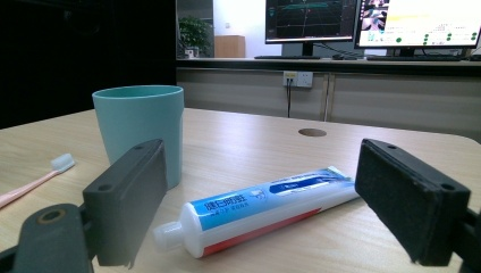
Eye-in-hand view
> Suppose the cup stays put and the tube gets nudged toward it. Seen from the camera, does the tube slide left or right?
left
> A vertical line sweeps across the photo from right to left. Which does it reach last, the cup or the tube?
the cup
